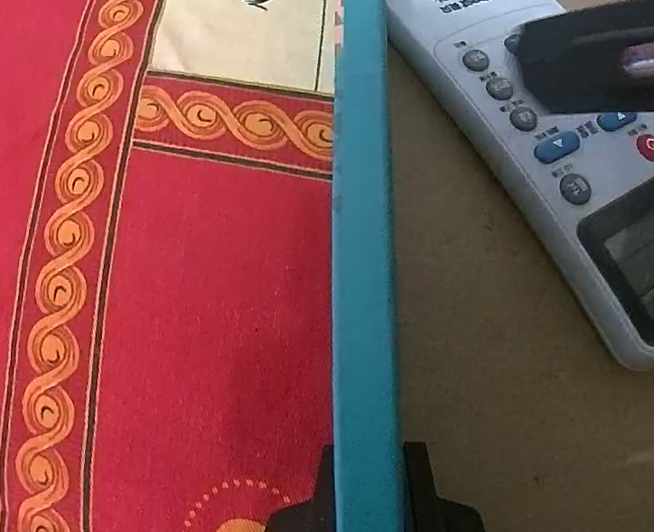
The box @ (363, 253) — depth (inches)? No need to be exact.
4 inches.
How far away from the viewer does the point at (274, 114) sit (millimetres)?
180 millimetres.
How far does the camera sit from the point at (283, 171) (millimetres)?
175 millimetres.
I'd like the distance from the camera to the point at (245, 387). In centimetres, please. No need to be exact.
16 centimetres.
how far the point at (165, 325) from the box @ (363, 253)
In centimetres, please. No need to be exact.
9 centimetres.
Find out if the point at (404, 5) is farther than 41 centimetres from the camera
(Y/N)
N.
